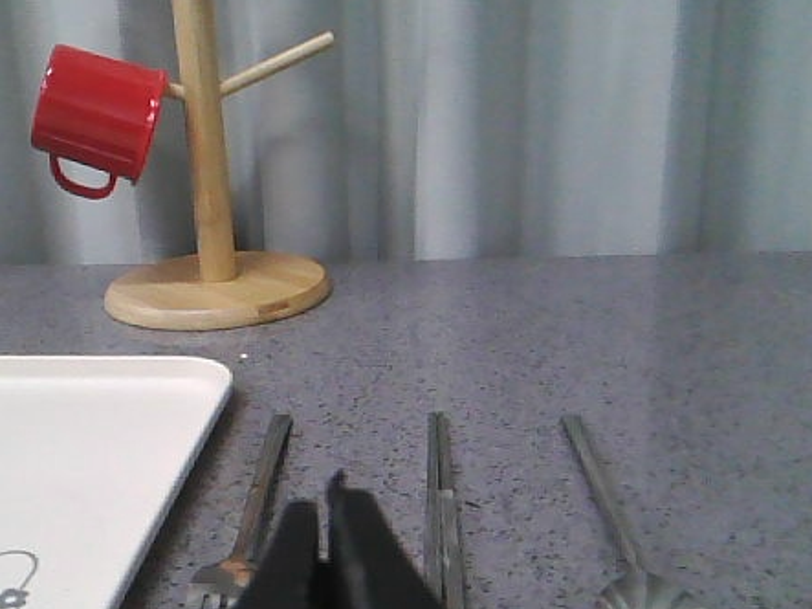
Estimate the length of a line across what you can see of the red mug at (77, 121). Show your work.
Real size: about 6.7 cm
Opposite edges: (36, 111), (151, 141)
Size in pixels = sqrt((151 - 36)^2 + (141 - 111)^2) = 119 px
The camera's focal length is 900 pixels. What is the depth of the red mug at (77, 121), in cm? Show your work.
Distance = focal length * real size / size in pixels = 900 * 6.7 / 119 = 50.7 cm
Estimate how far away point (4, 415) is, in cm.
43.3
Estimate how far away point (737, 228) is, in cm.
65.5
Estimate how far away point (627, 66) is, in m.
0.62
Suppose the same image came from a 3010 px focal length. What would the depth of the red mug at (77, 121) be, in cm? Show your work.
Distance = focal length * real size / size in pixels = 3010 * 6.7 / 119 = 169.5 cm
